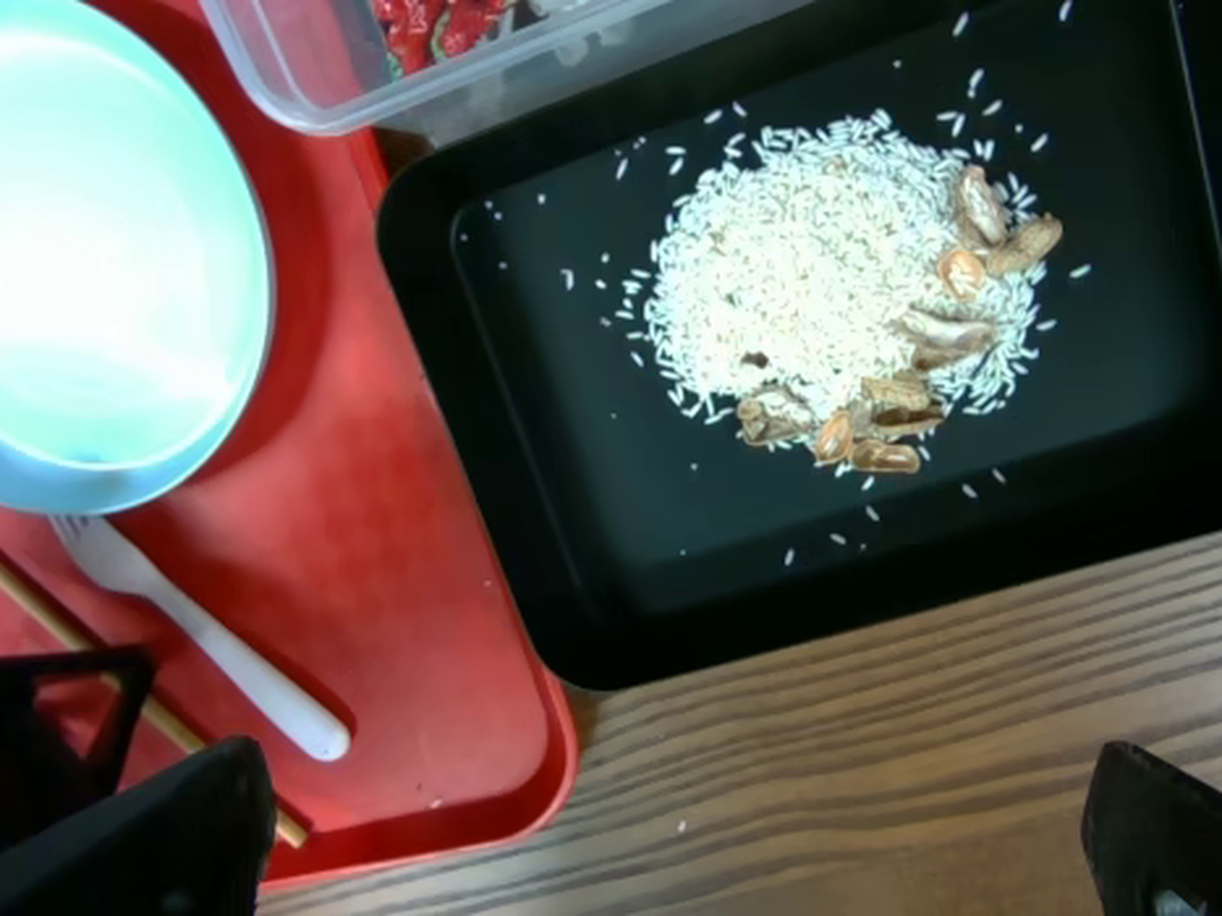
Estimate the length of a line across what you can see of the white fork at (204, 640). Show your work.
Actual size ≈ 14.6 cm
Edges: (60, 516), (338, 755)
Apparent size = sqrt((338 - 60)^2 + (755 - 516)^2) = 367 px
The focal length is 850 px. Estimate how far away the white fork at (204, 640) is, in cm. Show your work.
Distance from the camera = focal length * actual size / apparent size = 850 * 14.6 / 367 = 33.8 cm
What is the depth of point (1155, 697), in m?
0.315
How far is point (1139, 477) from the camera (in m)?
0.295
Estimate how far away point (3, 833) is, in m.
0.255
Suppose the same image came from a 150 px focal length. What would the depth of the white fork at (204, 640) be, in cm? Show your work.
Distance from the camera = focal length * actual size / apparent size = 150 * 14.6 / 367 = 6.0 cm
